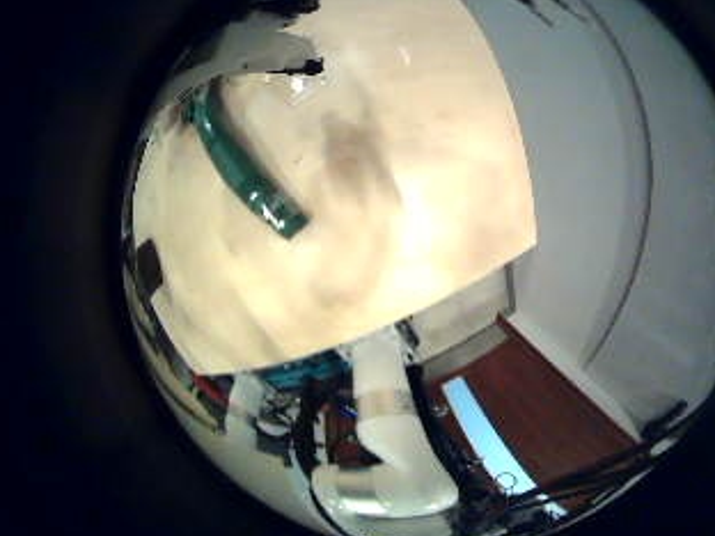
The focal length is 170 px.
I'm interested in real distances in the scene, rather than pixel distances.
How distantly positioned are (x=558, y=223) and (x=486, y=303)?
35.13 inches

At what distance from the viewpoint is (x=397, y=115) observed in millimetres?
149

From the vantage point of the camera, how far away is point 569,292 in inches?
16.21

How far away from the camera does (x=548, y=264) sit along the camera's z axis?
1.656 feet

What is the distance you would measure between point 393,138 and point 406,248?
139 mm

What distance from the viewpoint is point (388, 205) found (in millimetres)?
197

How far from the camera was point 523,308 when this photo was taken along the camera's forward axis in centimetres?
90.4

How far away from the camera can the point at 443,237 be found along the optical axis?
0.682 ft

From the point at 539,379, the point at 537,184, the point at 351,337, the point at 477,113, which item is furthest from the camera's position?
the point at 539,379

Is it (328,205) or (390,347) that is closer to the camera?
(328,205)

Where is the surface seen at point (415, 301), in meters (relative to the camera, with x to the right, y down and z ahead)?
(0.086, 0.053, 0.255)

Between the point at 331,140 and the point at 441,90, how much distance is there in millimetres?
152

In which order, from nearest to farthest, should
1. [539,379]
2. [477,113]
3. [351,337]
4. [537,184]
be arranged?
[477,113], [351,337], [537,184], [539,379]

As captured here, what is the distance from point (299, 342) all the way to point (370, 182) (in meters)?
0.279

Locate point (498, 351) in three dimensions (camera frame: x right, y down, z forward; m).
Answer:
(1.064, 0.774, 1.046)

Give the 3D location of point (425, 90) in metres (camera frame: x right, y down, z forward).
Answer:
(0.057, -0.213, 0.129)

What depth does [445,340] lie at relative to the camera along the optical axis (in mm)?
1275

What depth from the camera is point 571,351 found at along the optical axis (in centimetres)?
47.0

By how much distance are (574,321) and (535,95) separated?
1.168m

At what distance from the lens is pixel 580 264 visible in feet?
0.991

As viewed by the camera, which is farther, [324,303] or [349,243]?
[324,303]

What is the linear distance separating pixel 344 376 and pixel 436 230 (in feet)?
1.361

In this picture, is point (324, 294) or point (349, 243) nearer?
point (349, 243)
